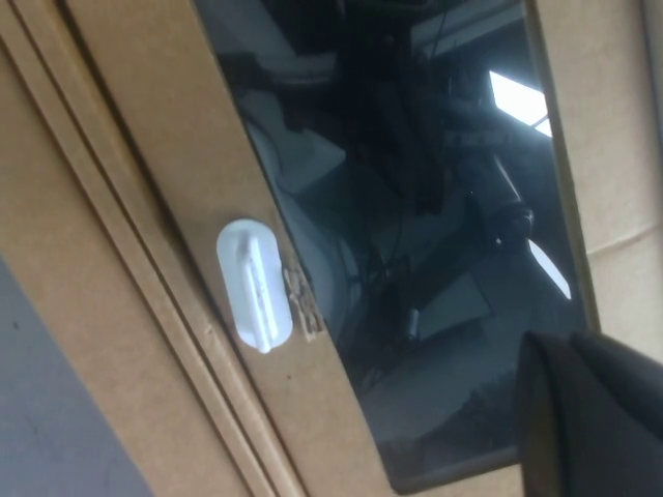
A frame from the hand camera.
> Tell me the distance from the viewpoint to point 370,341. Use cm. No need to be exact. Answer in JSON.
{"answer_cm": 19}
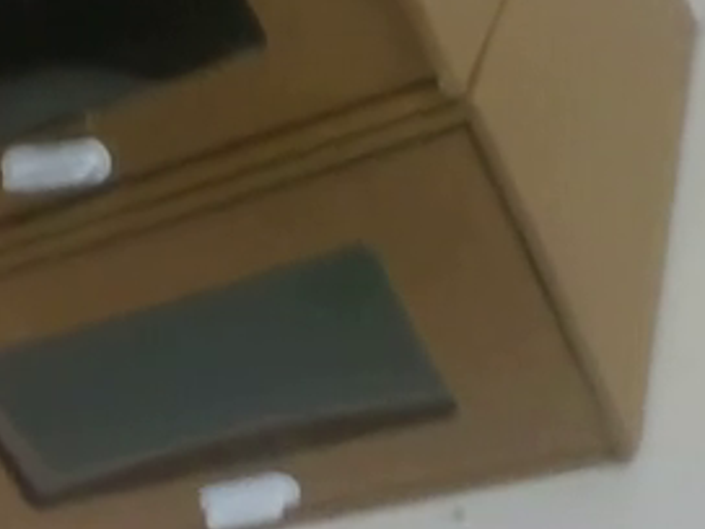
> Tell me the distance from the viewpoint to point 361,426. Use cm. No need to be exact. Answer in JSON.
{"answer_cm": 55}
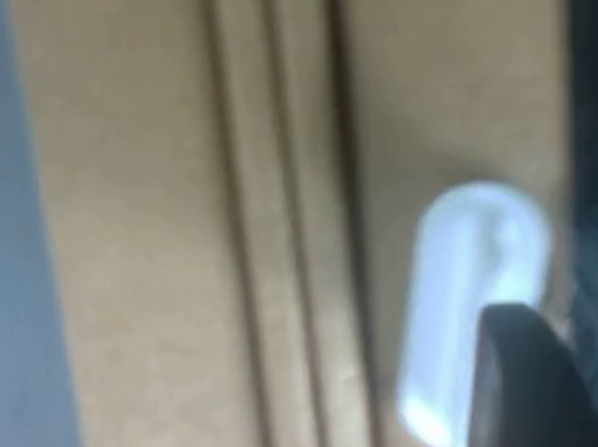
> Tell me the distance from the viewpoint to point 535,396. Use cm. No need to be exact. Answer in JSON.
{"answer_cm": 9}
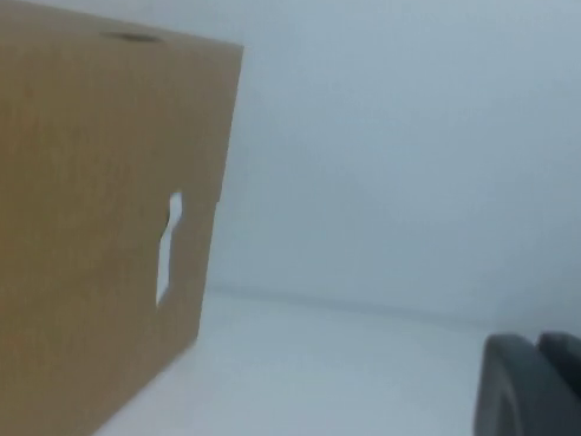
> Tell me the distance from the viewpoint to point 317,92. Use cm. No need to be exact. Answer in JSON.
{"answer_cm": 58}
